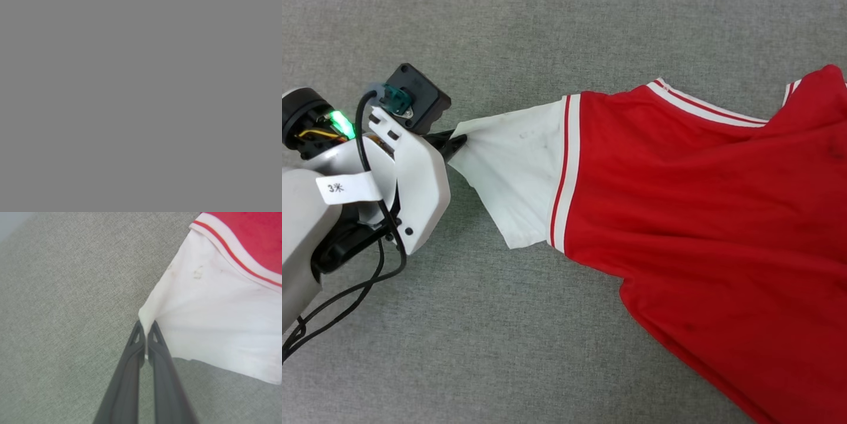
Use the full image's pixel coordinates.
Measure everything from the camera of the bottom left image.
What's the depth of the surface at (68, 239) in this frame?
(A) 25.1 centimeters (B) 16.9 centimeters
(B)
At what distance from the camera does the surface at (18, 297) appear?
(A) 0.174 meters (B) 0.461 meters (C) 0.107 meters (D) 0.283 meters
(A)
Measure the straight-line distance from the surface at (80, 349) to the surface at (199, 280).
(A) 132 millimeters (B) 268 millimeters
(A)
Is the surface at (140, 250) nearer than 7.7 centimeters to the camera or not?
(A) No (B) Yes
(A)
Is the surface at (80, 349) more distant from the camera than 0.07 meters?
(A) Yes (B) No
(A)
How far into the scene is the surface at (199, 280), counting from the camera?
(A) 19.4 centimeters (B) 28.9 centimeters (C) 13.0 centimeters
(C)
